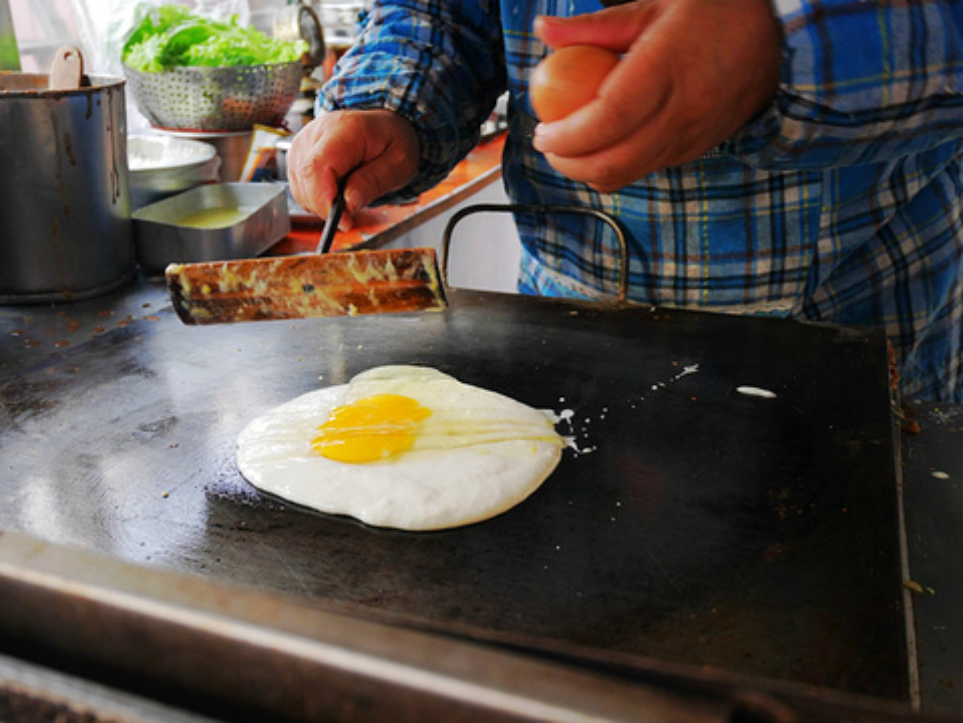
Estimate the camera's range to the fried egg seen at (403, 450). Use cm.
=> It's 65.8 centimeters away.
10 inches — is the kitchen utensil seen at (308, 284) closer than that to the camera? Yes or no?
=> No.
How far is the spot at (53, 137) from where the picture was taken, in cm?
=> About 80.5 centimeters.
